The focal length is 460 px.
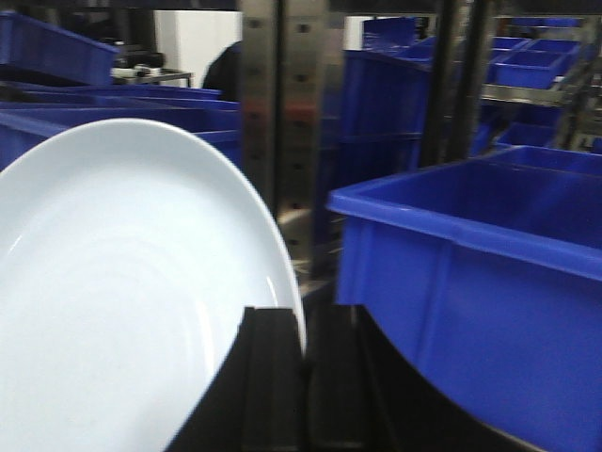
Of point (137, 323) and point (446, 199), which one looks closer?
point (137, 323)

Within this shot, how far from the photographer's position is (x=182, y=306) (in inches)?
6.82

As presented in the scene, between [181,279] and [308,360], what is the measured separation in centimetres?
9.2

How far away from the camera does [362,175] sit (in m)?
0.884

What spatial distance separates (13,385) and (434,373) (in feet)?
1.003

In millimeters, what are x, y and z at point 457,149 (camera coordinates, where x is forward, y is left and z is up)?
(893, -301, 117)

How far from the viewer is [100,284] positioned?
0.183 metres

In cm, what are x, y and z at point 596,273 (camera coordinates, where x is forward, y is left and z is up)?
(27.0, -17.1, -3.6)

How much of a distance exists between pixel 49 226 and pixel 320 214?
390mm

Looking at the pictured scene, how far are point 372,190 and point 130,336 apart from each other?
29.6cm

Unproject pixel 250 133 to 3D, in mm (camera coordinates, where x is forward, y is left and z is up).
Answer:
(532, 57, 88)

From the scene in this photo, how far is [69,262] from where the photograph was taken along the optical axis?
18.6 centimetres

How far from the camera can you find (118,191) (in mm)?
189

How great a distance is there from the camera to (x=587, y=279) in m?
0.289

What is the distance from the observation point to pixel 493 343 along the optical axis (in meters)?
0.345

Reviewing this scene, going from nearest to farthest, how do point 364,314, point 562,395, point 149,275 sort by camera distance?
1. point 364,314
2. point 149,275
3. point 562,395

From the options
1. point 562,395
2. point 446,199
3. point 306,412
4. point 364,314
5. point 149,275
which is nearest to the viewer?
point 306,412

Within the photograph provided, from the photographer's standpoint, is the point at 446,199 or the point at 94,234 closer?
the point at 94,234

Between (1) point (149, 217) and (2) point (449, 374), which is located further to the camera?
(2) point (449, 374)

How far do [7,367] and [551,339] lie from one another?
319 mm

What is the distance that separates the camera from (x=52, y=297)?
18.7 cm

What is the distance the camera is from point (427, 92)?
0.907 m

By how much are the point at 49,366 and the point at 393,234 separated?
25.9 cm
